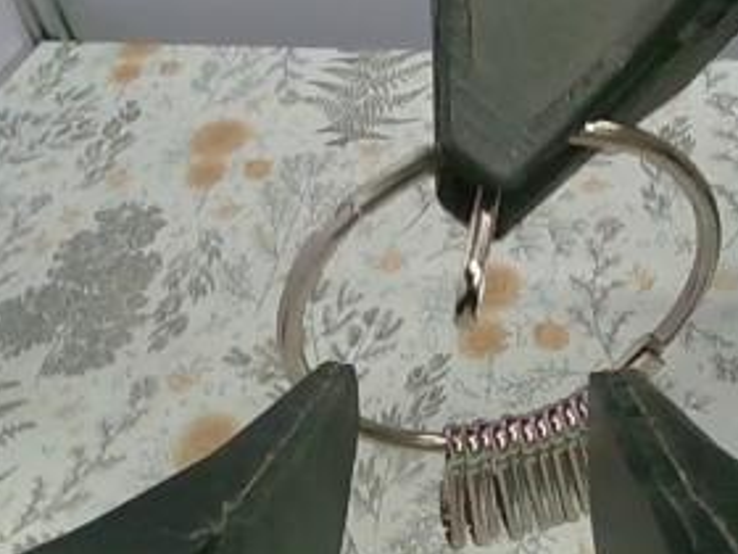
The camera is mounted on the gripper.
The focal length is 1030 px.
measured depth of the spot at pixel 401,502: 51.6 centimetres
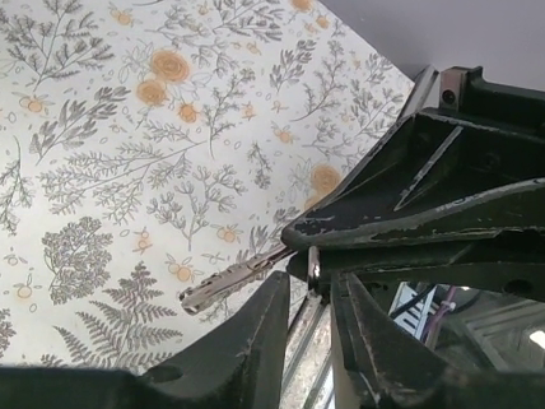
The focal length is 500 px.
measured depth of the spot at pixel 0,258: 39.0 centimetres
